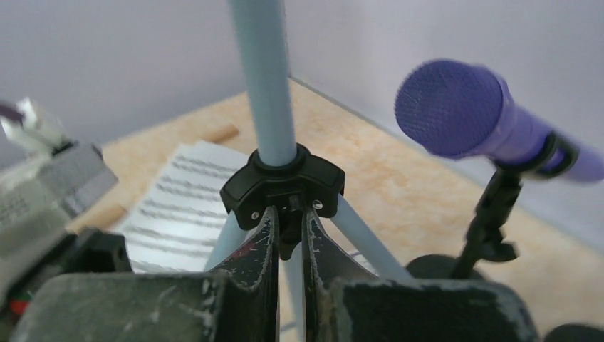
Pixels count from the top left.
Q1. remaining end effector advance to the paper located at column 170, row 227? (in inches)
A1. It's 6.2 inches.

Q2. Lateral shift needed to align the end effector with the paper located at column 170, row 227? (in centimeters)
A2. From here, 19.5 centimeters to the left.

